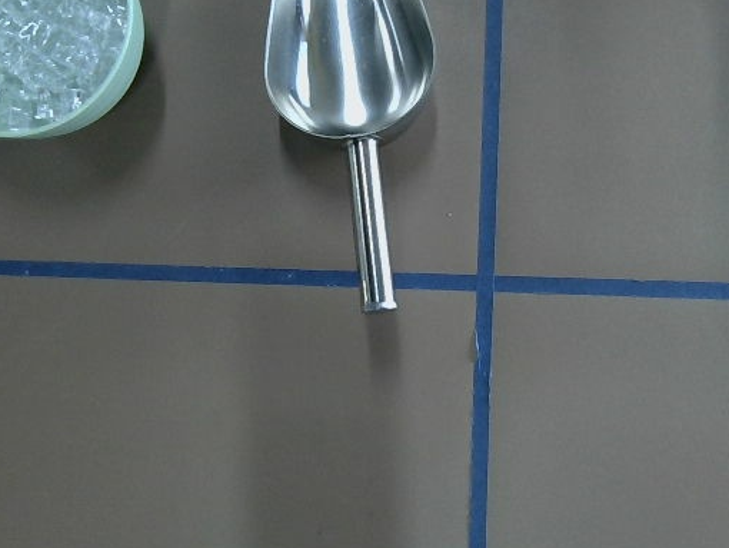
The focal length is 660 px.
How much distance separates the camera from point (388, 505), in mm? -> 393
I want to know how far point (681, 490) is from the camera. (in mm) -> 372
Estimate the camera's range to point (659, 79). (in mm) -> 383
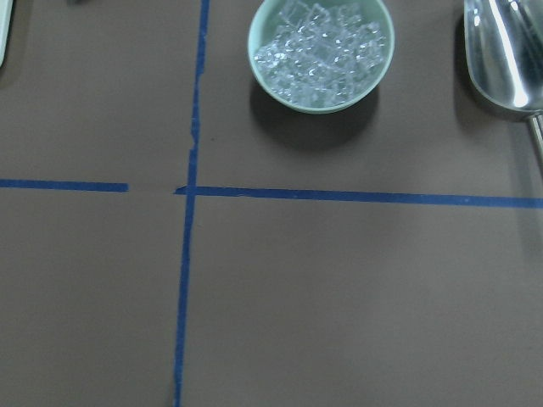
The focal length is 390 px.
How much distance separates the camera from point (503, 103), in mm? -> 366
I want to know how far point (131, 214) is from the camera. (in mm) -> 431
Estimate the camera's range to point (443, 386). (in mm) -> 374
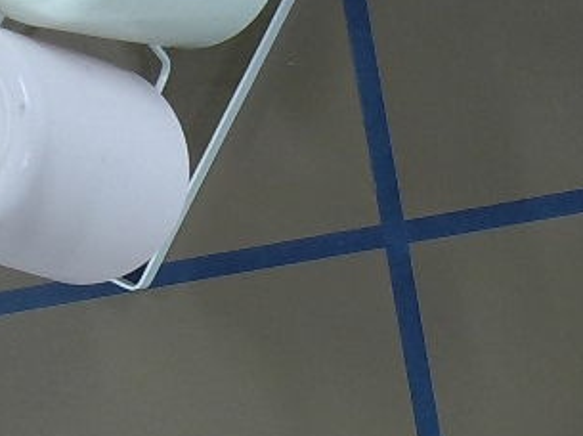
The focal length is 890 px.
How much distance separates the camera from point (60, 109), in mm? -> 244
I want to know how far point (438, 377) is from the camera. (in mm) -> 376
Estimate the camera's range to point (155, 245). (in mm) -> 298
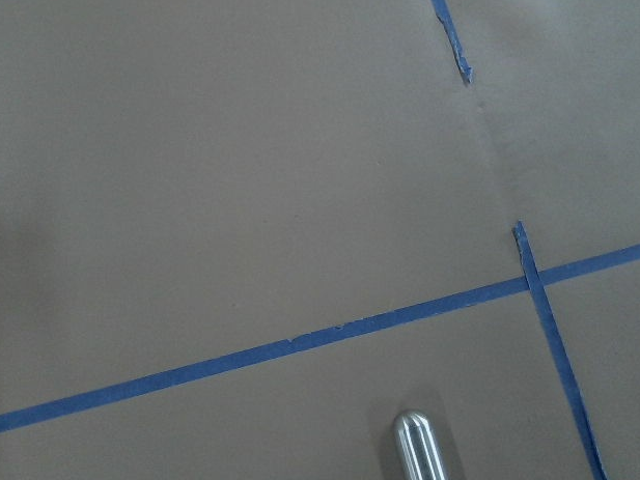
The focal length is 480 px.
How much distance separates the camera from point (67, 376), in mm? -> 292
I want to know how far point (219, 31) is from the camera. (in mm) -> 346
Estimate the camera's range to point (318, 164). (in mm) -> 330
